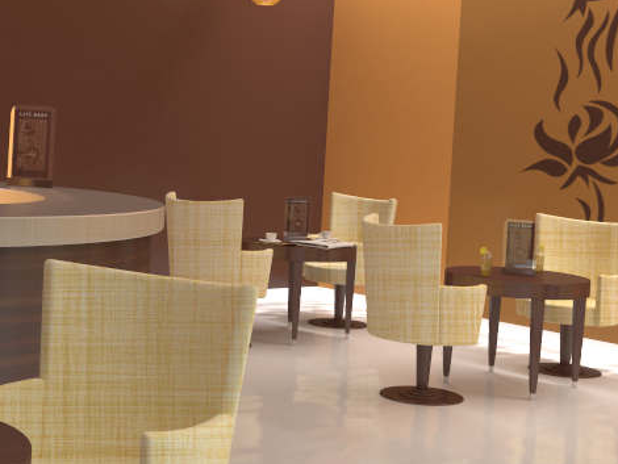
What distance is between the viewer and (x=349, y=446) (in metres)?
5.54

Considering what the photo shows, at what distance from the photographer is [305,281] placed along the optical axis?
35.0 feet

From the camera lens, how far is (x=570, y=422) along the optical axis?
631cm

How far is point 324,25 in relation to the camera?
10505mm

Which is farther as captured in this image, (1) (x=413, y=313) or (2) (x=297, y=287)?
(2) (x=297, y=287)

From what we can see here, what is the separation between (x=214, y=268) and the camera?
25.0 ft

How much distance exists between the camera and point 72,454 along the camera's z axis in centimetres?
344

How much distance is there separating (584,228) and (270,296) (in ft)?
11.1

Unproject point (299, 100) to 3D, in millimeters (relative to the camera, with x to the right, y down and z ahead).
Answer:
(-89, -1178, 10386)

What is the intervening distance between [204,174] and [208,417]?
654 centimetres

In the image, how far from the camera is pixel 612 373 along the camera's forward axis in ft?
25.6

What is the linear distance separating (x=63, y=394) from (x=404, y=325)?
3224 millimetres

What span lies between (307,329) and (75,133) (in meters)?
2.28

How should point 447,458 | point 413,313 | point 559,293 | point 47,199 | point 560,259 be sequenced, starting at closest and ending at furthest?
point 47,199
point 447,458
point 413,313
point 559,293
point 560,259

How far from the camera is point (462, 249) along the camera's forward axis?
31.1 feet

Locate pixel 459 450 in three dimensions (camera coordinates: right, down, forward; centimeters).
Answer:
(71, 103, 559)

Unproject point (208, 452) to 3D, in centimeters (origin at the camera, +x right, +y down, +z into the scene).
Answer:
(-25, 56, 299)

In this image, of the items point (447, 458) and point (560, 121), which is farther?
point (560, 121)

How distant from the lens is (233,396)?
3.12 meters

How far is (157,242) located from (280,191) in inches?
55.7

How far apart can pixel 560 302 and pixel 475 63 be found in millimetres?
2508

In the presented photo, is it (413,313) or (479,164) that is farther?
(479,164)

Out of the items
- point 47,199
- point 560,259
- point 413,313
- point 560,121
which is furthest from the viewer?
point 560,121
